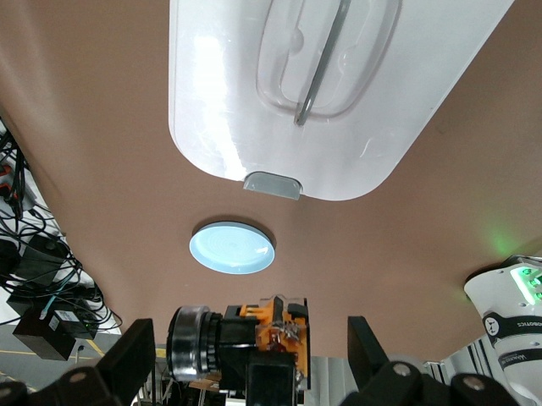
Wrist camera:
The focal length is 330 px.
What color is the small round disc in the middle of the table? light blue
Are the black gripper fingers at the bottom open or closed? open
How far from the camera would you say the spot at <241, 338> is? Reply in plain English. The spot at <241, 338> appears at a camera distance of 201 millimetres.
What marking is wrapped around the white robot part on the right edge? dark bands
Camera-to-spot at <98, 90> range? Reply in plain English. The distance between the lens and the spot at <98, 90> is 458 millimetres.
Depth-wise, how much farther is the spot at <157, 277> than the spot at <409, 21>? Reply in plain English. The camera's distance to the spot at <157, 277> is greater than its distance to the spot at <409, 21> by 615 millimetres.
